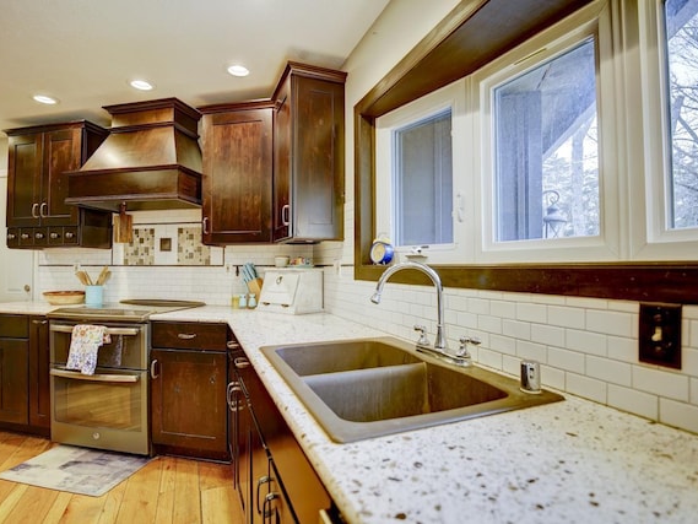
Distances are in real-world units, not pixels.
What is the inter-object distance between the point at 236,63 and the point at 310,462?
2.29m

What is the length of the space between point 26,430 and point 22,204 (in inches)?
69.9

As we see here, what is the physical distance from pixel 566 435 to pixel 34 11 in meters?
2.64

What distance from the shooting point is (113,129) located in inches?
102

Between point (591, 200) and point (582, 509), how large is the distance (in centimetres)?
80

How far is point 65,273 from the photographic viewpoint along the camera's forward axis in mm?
3180

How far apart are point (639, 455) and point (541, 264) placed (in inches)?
19.3

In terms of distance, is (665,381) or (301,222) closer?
(665,381)

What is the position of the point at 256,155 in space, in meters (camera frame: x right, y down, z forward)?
(-0.63, -0.73, 2.42)

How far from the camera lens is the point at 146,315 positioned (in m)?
2.22

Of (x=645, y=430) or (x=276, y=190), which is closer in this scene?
(x=645, y=430)

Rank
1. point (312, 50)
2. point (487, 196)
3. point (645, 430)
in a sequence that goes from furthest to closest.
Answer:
point (312, 50) → point (487, 196) → point (645, 430)

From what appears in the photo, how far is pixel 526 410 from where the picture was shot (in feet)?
2.60

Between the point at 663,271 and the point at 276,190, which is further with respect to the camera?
the point at 276,190

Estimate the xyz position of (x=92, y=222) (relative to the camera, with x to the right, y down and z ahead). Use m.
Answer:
(-2.11, -0.32, 2.88)

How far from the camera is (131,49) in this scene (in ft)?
6.51

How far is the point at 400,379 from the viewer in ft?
3.70

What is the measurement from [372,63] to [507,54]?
0.80 metres

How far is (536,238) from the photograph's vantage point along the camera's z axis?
115 cm

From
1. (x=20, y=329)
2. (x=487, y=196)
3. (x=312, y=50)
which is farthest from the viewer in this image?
(x=20, y=329)

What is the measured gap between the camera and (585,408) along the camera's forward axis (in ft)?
2.65

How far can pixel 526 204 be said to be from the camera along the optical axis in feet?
3.95

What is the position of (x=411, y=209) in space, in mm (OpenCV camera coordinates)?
(316, -268, 1804)
